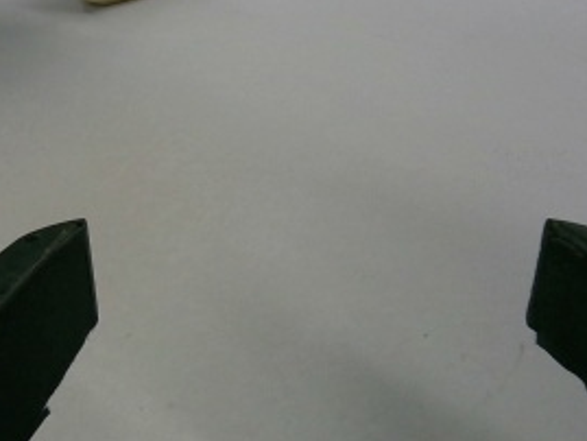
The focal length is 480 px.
Prompt: what is distance of the spot at (x=579, y=29) to the camera
Answer in m.
Response: 0.254 m

Prompt: Can you tell how far the spot at (x=454, y=398) is from the camera (m)?
Response: 0.137 m

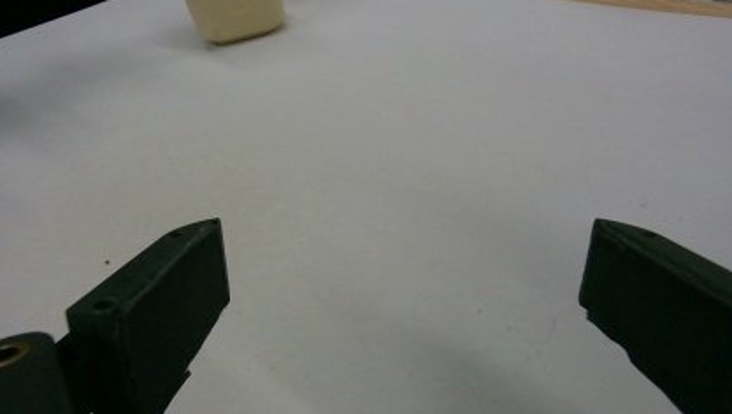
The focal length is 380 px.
Prompt: what is distance of the spot at (x=513, y=255) to the camera
Answer in m.
Response: 0.163 m

Prompt: Can you tell how far the spot at (x=697, y=97) is from the camera (m)?
Response: 0.224 m

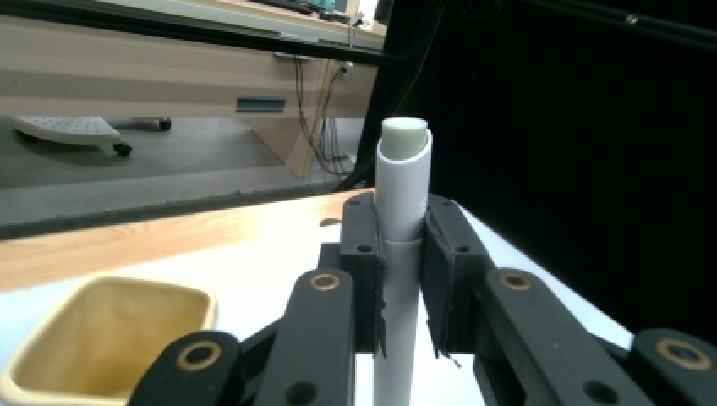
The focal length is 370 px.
Prompt: what is distance of the spot at (x=83, y=156) to the camera
Answer in m.
Response: 1.504 m

Prompt: Can you tell how far the spot at (x=227, y=279) is from the camera (m)?
Response: 0.387 m

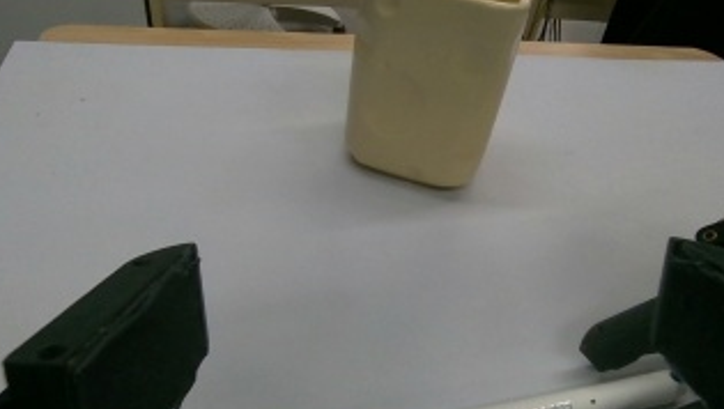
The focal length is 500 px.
Prompt: what is distance of the spot at (x=419, y=139) to the camera
Answer in m.
Response: 0.278 m

Prompt: Can you tell how far the spot at (x=226, y=187) is from the camera (m)?
Response: 0.280 m

